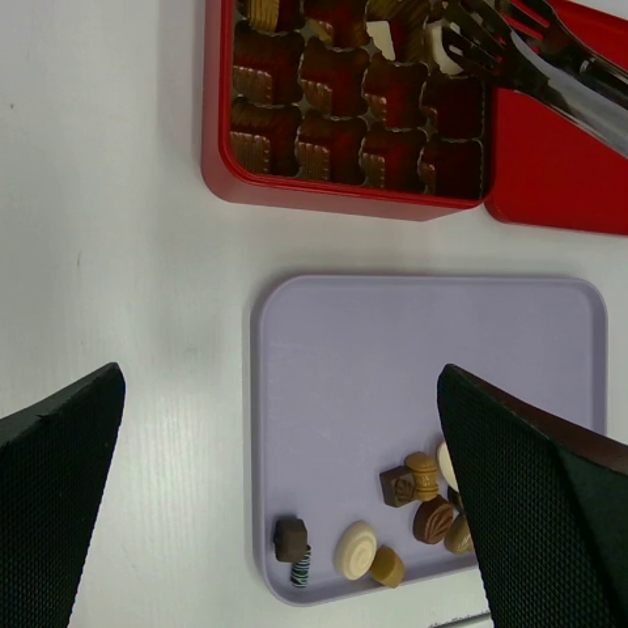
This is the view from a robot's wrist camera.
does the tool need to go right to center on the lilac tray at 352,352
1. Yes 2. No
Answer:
1
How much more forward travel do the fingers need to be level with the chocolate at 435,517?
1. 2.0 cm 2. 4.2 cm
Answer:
2
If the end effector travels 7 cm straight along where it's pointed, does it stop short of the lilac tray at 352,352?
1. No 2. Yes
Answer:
2
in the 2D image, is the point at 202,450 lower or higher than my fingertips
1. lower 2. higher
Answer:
1
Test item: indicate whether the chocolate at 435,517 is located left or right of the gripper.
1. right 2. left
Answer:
1
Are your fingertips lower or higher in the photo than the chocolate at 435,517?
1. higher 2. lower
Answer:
1
